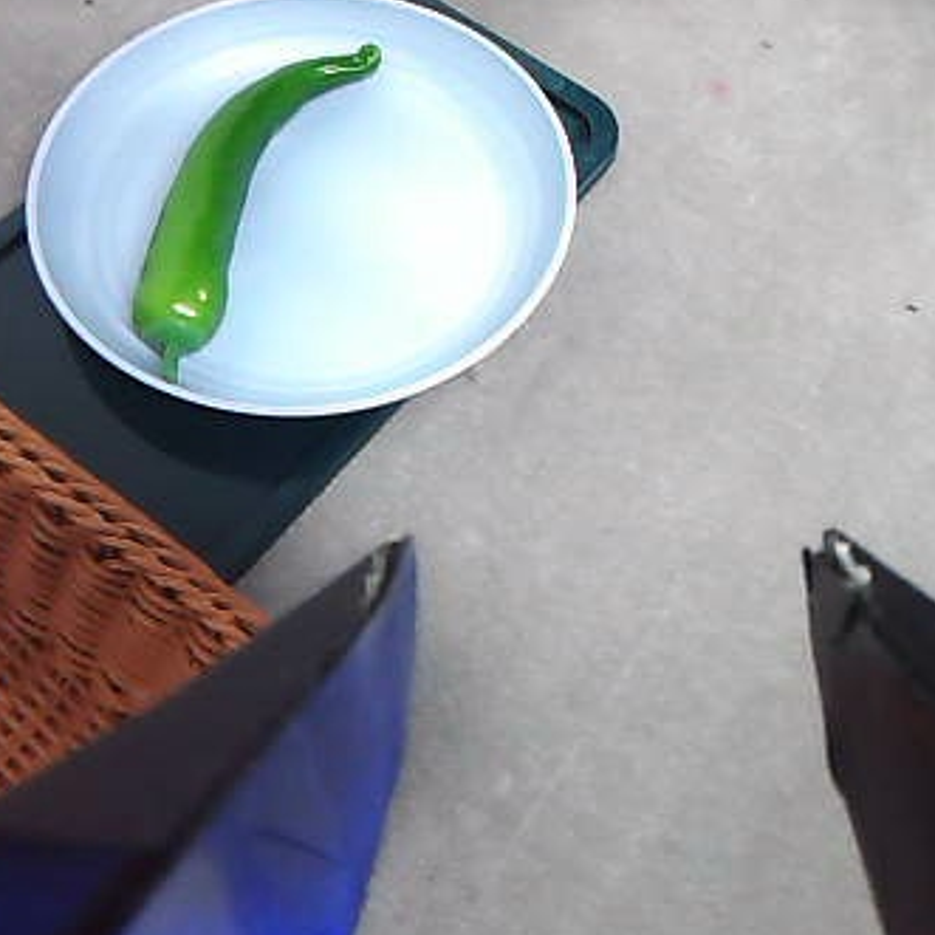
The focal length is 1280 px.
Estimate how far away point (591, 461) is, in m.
0.466
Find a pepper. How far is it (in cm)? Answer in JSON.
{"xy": [179, 303], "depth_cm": 45.2}
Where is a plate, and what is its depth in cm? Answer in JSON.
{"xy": [411, 210], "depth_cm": 51.0}
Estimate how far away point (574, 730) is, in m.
0.416
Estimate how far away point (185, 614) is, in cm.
36.4
